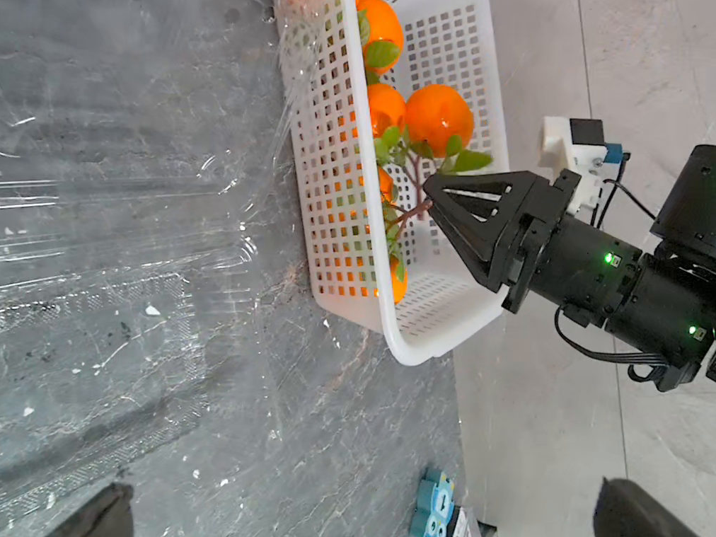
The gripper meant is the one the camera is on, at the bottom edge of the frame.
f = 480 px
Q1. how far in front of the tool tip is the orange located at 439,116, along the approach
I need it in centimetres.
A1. approximately 33.9cm

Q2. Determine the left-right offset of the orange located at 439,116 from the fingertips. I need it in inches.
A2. 2.3in to the right

